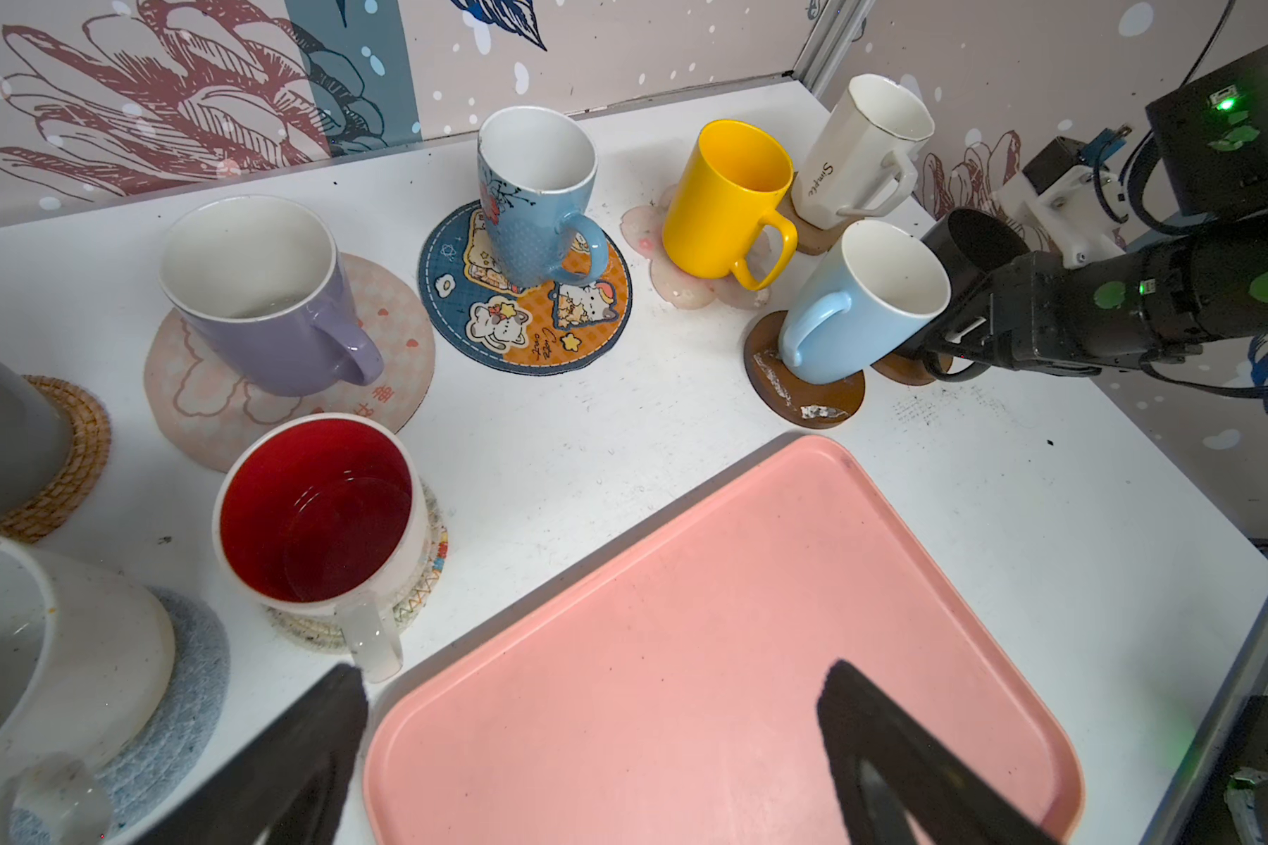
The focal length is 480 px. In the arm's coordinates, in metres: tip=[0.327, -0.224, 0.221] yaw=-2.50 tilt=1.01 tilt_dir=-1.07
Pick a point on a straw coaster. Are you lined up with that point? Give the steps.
Straw coaster: at (35, 517)
Going straight down, the gripper lands at: (514, 696)
Error right in the image ≈ -0.266 m
Error up in the image ≈ 0.080 m
Image right, in the arm's axes = (cos(yaw), sin(yaw)) = (cos(-2.50), sin(-2.50)) = (-0.801, -0.598)
Image up, in the arm's axes = (-sin(yaw), cos(yaw)) = (0.598, -0.801)
Move = error right × image right + error up × image up = -0.266 × (-0.801, -0.598) + 0.080 × (0.598, -0.801) = (0.261, 0.095) m
New position = tip + move = (0.327, -0.224) + (0.261, 0.095) = (0.588, -0.129) m
Distance to move = √(0.261² + 0.095²) = 0.278 m
Lined up (within 0.02 m)? 0.278 ≥ 0.02, so no
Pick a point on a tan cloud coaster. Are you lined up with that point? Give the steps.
Tan cloud coaster: at (213, 412)
Going straight down, the gripper lands at: (514, 696)
Error right in the image ≈ -0.202 m
Error up in the image ≈ 0.149 m
Image right, in the arm's axes = (cos(yaw), sin(yaw)) = (cos(-2.50), sin(-2.50)) = (-0.801, -0.598)
Image up, in the arm's axes = (-sin(yaw), cos(yaw)) = (0.598, -0.801)
Move = error right × image right + error up × image up = -0.202 × (-0.801, -0.598) + 0.149 × (0.598, -0.801) = (0.251, 0.001) m
New position = tip + move = (0.327, -0.224) + (0.251, 0.001) = (0.578, -0.223) m
Distance to move = √(0.251² + 0.001²) = 0.251 m
Lined up (within 0.02 m)? 0.251 ≥ 0.02, so no
